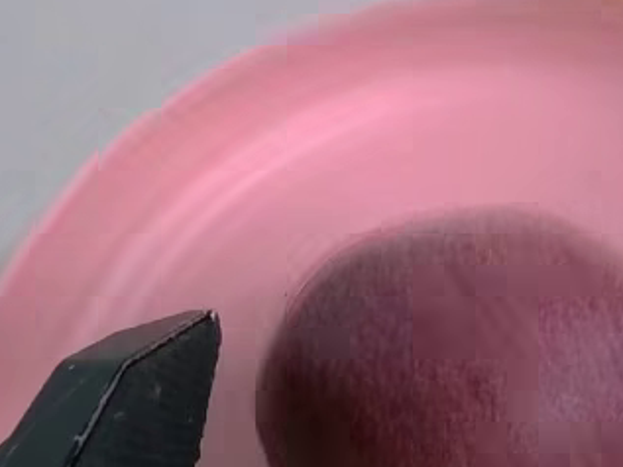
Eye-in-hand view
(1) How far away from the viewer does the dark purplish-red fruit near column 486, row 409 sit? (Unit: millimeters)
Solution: 89 mm.
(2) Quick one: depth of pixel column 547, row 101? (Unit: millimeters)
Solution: 180 mm.
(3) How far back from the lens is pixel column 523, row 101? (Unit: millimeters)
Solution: 182 mm.
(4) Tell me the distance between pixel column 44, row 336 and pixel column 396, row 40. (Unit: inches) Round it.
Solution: 4 in.
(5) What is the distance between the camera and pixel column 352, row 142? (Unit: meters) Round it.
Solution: 0.19 m.
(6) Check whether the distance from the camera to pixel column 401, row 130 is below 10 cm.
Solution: No.
